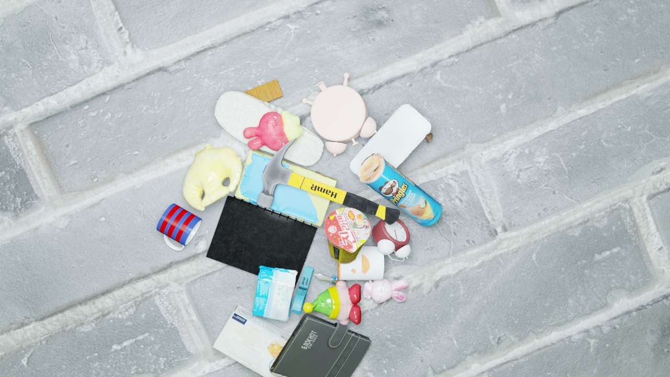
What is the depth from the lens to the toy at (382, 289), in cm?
117.3
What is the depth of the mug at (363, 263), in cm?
115.0
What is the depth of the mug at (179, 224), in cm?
115.2
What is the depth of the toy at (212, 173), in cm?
112.4
